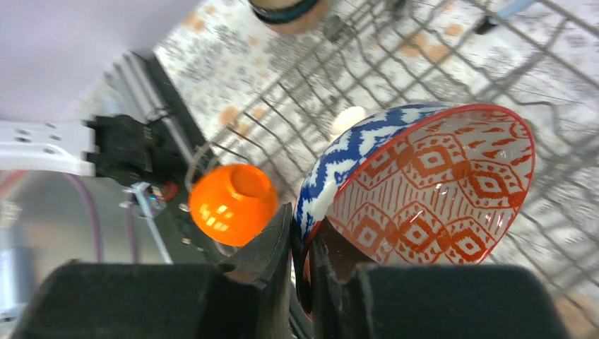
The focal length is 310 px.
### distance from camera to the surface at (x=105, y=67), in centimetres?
The surface at (x=105, y=67) sits about 65.1 cm away.

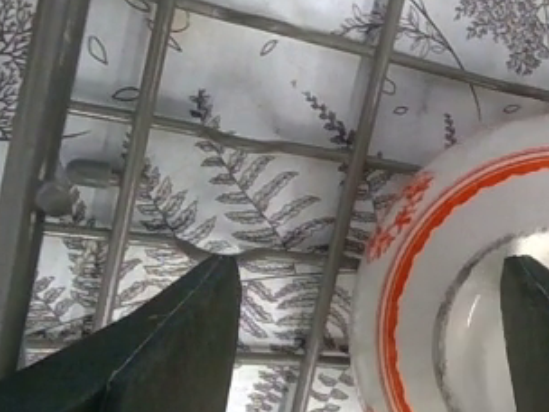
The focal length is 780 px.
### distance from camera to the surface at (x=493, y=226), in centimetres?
The surface at (x=493, y=226) sits about 16.1 cm away.

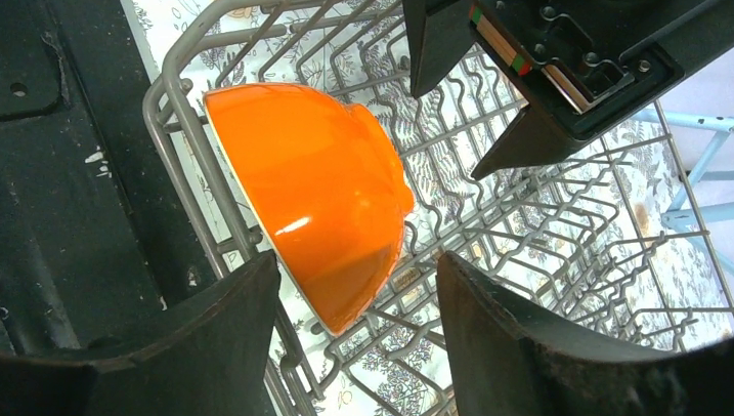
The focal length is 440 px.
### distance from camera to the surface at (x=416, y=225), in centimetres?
The surface at (x=416, y=225) sits about 32.9 cm away.

